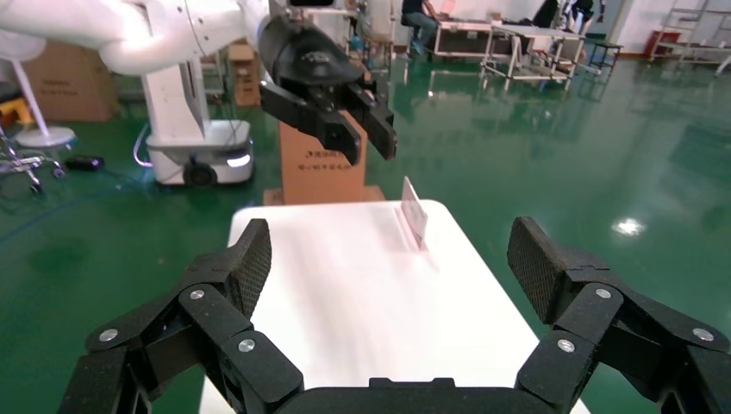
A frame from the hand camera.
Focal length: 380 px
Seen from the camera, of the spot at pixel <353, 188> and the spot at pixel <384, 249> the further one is the spot at pixel <353, 188>.
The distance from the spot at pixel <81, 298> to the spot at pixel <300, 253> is 107 cm.
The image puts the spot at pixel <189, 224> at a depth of 175 cm.
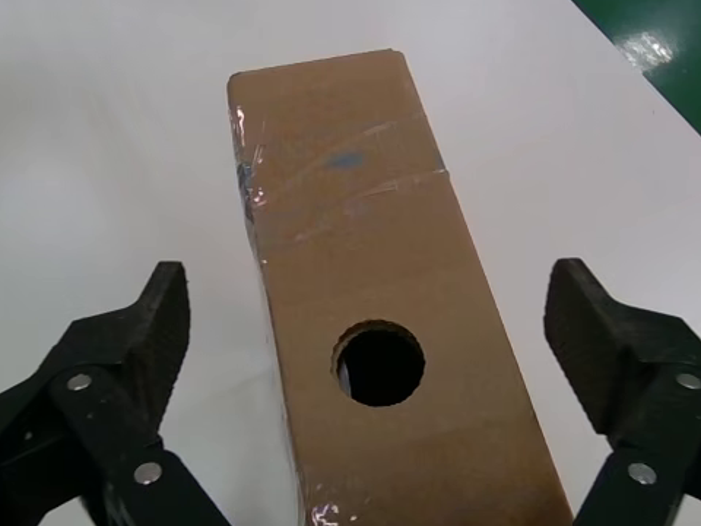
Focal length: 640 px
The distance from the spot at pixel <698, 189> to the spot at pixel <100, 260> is 39 cm.
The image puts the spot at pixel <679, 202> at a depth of 41 cm.
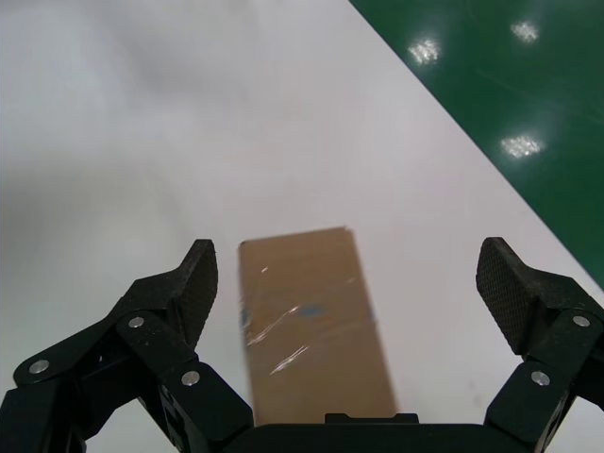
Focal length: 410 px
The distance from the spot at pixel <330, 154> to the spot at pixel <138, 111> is 27 cm.
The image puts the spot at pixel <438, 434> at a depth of 7 cm.
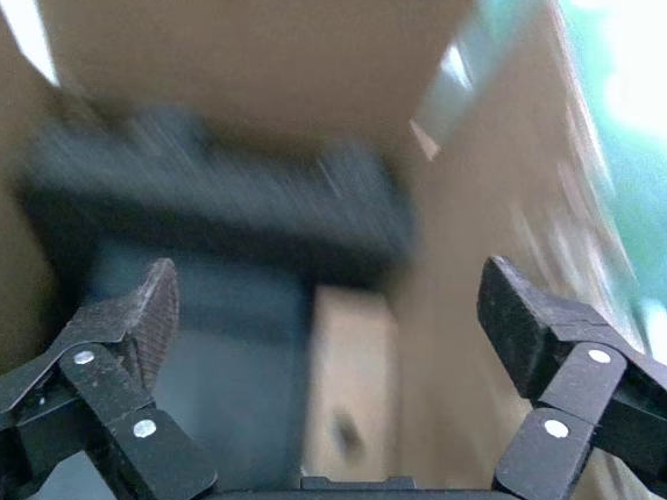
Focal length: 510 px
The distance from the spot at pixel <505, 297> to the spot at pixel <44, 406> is 11 cm.
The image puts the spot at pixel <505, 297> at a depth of 14 cm.
